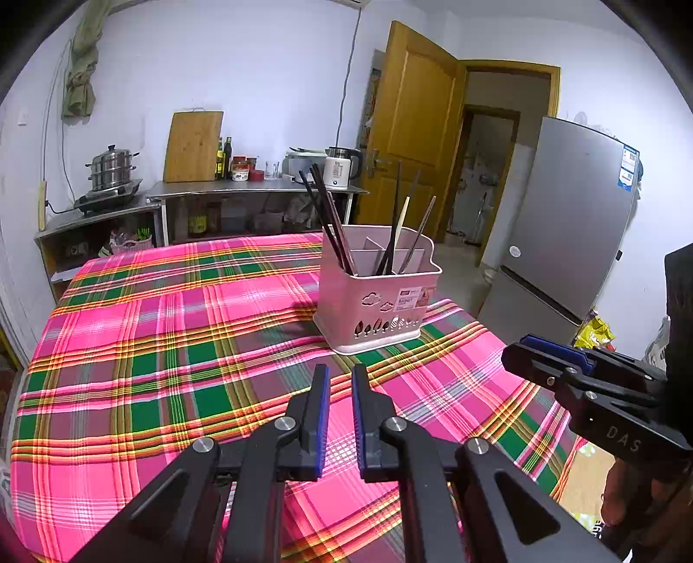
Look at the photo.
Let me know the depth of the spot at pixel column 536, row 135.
182.4 centimeters

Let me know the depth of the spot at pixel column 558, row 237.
80.3 centimeters

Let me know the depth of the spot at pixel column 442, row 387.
31.3 centimeters

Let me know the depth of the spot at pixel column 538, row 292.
93.8 centimeters

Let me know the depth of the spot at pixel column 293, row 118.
139.8 centimeters

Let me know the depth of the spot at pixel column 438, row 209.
205.1 centimeters

